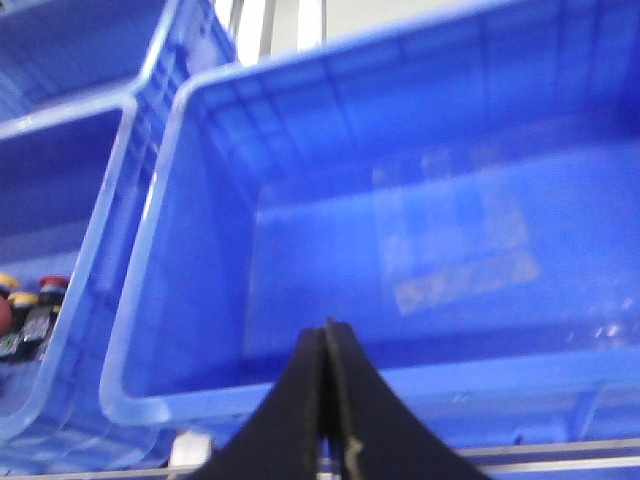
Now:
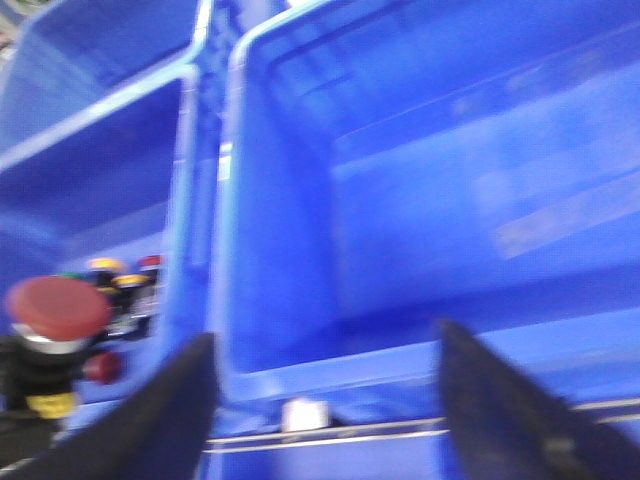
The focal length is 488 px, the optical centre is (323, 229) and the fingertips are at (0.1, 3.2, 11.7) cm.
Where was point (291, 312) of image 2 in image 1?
[194, 345]
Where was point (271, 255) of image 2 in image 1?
[182, 287]
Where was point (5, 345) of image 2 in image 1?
out of view
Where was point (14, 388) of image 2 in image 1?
out of view
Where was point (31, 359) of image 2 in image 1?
out of view
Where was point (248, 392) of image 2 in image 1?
[134, 417]
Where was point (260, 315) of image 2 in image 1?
[161, 344]
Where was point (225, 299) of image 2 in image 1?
[125, 323]
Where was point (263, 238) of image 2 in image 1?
[176, 269]
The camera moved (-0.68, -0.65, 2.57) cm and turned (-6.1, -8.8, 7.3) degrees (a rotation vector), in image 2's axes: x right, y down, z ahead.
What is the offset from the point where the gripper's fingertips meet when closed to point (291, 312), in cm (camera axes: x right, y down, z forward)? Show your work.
Same point in image 1: (194, 345)
Lens distortion: small
Without the rotation = (194, 345) rotated by (6.1, 8.8, -7.3) degrees = (285, 299)
Shift in y = 299 − 312 = -13 px
Pixels from centre = 299 − 229 = 70 px
Depth = (focal length × move down − pixels from centre × move ahead) / shift = (488 × (-0.65) − 70 × 2.57) / (-13) = (-317.2 − 179.9) / (-13) = -497.1 / (-13) = 38.2 cm
Right of the camera = (x − centre x) × depth / focal length = (291 − 323) × 38.2 / 488 = -2.5 cm
Down from the camera = (y − centre y) × depth / focal length = (312 − 229) × 38.2 / 488 = 6.5 cm
From the fingertips = (right, down, depth) − fingertips = (-2.5, 6.5, 38.2) − (0.1, 3.2, 11.7) = (-2.6, 3.3, 26.5) cm
Between the fingers? no
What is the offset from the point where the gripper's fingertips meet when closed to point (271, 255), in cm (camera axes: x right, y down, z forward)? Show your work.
Same point in image 1: (182, 287)
Lens distortion: small
Without the rotation = (182, 287) rotated by (6.1, 8.8, -7.3) degrees = (266, 246)
Shift in y = 246 − 255 = -9 px, too small to triangulate
Depth ≈ 37.6 cm
Right of the camera = (x − centre x) × depth / focal length = (271 − 323) × 37.6 / 488 = -4.0 cm
Down from the camera = (y − centre y) × depth / focal length = (255 − 229) × 37.6 / 488 = 2.0 cm
From the fingertips = (right, down, depth) − fingertips = (-4.0, 2.0, 37.6) − (0.1, 3.2, 11.7) = (-4.1, -1.2, 25.9) cm
Between the fingers? no
